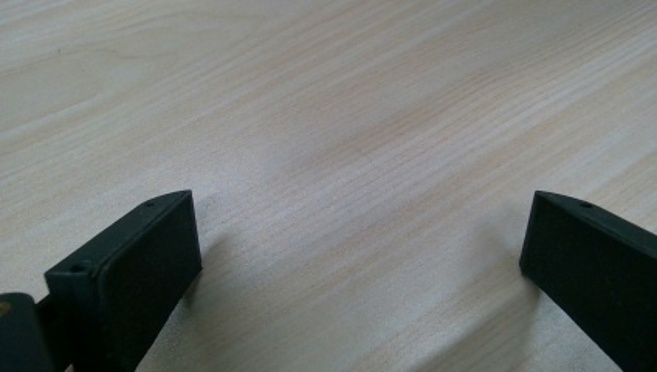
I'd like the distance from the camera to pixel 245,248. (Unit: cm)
Roughly 10.2 centimeters from the viewpoint.
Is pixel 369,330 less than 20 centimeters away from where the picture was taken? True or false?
true
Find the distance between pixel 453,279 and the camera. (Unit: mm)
Depth: 98 millimeters.
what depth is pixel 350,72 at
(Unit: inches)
Pixel 350,72 sits about 5.2 inches away.
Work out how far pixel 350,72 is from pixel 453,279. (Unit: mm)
My estimate is 84 millimeters.
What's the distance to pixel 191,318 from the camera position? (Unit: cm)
Depth: 9.4 centimeters.
